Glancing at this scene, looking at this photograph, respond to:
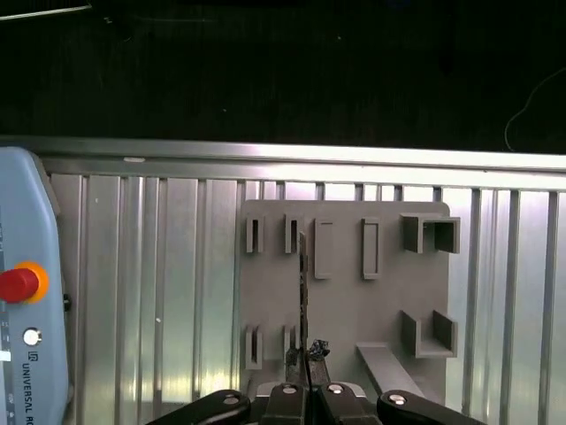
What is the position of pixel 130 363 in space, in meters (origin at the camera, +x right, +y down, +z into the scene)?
(-0.155, 0.150, 0.357)

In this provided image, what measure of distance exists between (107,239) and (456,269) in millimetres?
355

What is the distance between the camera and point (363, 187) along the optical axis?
353mm

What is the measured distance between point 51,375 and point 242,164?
0.262 metres

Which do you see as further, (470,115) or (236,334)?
(470,115)

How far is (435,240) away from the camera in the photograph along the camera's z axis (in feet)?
1.135

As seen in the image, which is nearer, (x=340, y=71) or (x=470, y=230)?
(x=470, y=230)

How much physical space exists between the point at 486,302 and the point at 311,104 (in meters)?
0.894

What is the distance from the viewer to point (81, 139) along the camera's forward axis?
351 mm

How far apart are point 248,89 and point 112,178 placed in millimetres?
850

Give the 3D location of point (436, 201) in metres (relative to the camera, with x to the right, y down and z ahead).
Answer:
(0.157, -0.016, 0.355)

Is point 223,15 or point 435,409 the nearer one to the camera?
point 435,409

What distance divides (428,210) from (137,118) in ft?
3.396

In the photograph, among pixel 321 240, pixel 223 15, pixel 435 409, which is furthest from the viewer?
pixel 223 15

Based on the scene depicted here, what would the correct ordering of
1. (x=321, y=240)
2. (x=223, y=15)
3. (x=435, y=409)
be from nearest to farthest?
1. (x=435, y=409)
2. (x=321, y=240)
3. (x=223, y=15)

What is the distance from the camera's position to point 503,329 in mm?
355

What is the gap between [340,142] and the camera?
1.126m

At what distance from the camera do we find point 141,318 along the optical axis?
35.5cm

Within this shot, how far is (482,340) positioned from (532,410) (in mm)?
89

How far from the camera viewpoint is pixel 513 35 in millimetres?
1121

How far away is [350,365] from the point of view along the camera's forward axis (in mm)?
350

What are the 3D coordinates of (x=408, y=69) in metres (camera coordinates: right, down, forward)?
(0.406, -0.475, 1.120)

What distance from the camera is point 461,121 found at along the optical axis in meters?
1.127
